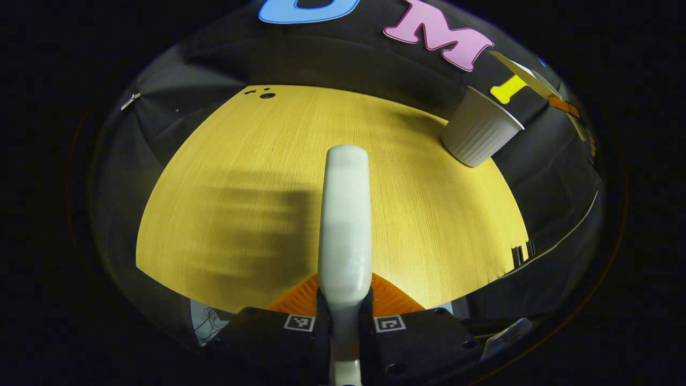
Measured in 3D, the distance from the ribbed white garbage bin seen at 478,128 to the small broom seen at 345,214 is 412 mm.
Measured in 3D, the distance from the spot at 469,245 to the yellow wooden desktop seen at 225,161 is 514 mm.
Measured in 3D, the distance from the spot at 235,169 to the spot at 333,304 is 280 mm.
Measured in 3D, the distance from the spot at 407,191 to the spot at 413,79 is 463 mm.
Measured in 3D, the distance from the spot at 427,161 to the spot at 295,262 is 370 mm.
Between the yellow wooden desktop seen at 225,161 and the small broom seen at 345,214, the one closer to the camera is the small broom.
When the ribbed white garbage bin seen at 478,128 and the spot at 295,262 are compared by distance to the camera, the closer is the spot at 295,262.
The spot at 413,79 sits 411 mm from the camera.
